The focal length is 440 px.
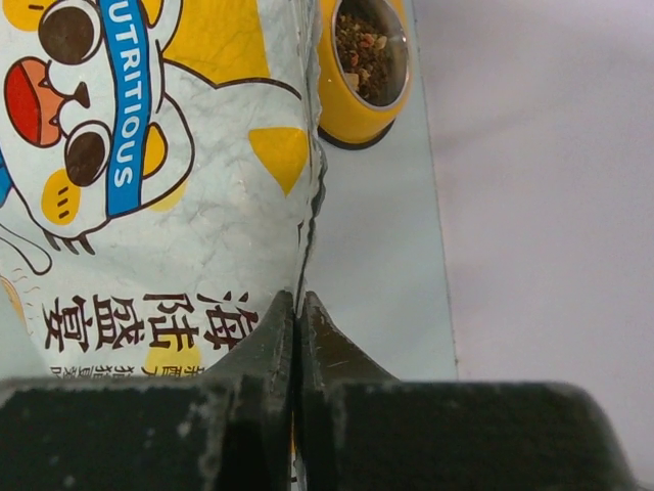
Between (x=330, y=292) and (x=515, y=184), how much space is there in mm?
306

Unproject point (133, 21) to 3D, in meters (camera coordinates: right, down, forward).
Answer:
(-0.070, -0.081, 0.154)

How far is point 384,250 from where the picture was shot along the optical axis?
59.4 centimetres

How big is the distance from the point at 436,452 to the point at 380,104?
1.770 feet

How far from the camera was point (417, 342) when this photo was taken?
0.649 meters

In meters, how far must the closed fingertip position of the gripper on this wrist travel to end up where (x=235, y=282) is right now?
0.025

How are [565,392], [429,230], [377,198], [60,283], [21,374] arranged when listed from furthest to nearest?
[429,230], [377,198], [21,374], [60,283], [565,392]

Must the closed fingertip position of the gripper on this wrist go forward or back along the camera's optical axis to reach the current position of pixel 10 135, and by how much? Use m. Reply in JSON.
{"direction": "forward", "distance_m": 0.022}

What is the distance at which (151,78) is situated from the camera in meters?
0.154

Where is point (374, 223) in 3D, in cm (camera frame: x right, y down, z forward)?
(6.0, -2.9, 57.9)

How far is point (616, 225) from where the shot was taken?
1.800 feet

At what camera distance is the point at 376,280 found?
581mm

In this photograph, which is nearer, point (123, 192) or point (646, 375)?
point (123, 192)

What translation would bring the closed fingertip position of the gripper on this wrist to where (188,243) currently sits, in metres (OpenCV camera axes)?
(-0.040, -0.019, 0.009)

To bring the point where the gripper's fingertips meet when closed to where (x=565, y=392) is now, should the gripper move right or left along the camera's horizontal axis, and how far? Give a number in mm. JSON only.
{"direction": "right", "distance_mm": 29}

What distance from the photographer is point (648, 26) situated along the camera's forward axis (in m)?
0.492

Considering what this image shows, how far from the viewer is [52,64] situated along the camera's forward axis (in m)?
0.163

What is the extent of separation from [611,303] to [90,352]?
59.9 centimetres

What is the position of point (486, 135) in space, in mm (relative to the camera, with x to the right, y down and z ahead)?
(223, -154, 632)

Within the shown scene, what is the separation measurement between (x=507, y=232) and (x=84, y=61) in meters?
0.594

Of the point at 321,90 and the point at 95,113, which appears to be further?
the point at 321,90

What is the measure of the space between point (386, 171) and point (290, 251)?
1.527ft

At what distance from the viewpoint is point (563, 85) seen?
556 millimetres

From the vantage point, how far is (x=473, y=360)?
2.362 feet

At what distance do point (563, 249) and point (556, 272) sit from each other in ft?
0.110

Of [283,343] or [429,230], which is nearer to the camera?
[283,343]

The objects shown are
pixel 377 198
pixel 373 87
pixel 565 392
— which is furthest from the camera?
pixel 377 198
